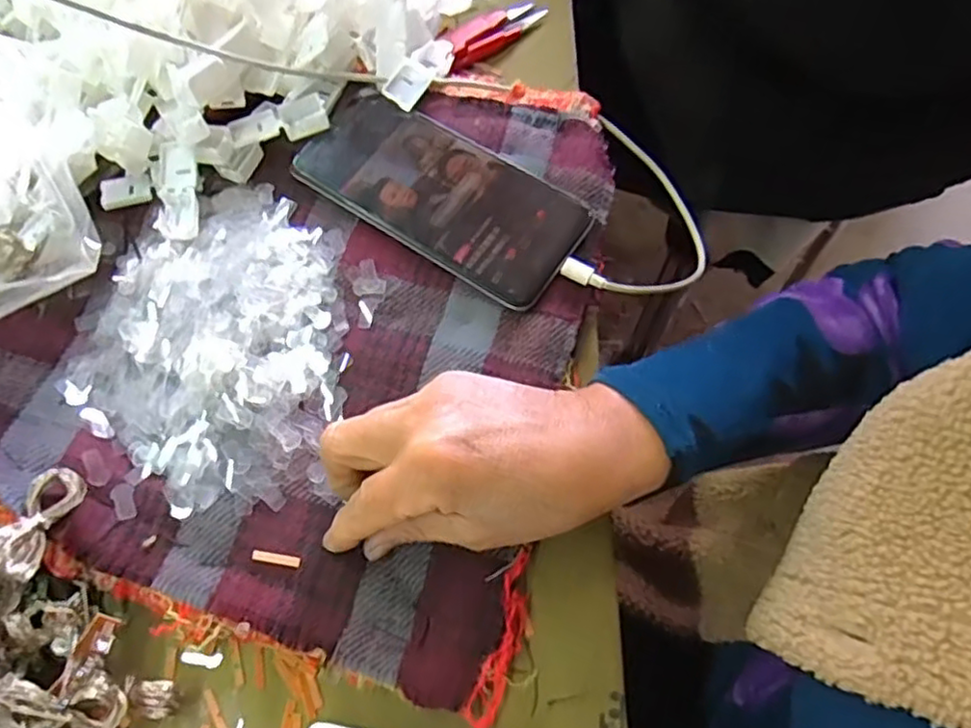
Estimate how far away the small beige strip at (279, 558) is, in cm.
30.3
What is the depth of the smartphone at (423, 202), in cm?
37.1
